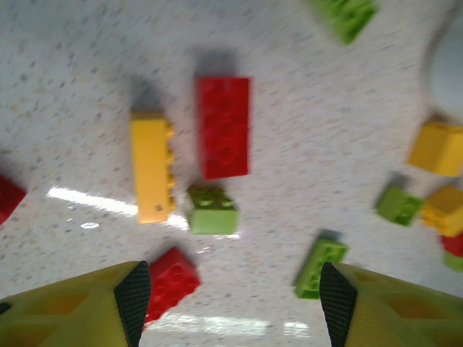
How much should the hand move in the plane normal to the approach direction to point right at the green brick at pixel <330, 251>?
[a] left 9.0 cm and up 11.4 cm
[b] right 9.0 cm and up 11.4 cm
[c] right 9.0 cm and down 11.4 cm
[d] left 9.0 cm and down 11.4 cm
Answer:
[c] right 9.0 cm and down 11.4 cm
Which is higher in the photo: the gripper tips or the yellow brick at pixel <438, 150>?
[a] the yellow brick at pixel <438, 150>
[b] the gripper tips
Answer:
[a] the yellow brick at pixel <438, 150>
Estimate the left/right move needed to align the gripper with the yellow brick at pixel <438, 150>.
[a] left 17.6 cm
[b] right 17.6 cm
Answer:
[b] right 17.6 cm
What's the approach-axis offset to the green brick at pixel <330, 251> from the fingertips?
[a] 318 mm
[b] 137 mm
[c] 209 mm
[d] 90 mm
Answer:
[b] 137 mm
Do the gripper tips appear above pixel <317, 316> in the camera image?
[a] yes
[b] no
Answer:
[a] yes
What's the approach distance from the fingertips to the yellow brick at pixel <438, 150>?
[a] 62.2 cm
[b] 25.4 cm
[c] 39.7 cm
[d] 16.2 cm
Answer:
[d] 16.2 cm
